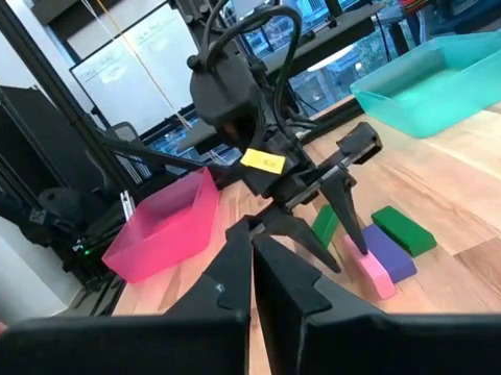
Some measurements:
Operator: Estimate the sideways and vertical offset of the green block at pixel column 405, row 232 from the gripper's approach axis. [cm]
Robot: right: 16.3 cm and down: 10.0 cm
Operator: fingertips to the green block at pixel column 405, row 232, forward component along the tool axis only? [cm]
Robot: about 19.6 cm
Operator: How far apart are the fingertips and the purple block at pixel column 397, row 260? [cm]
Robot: about 24.6 cm
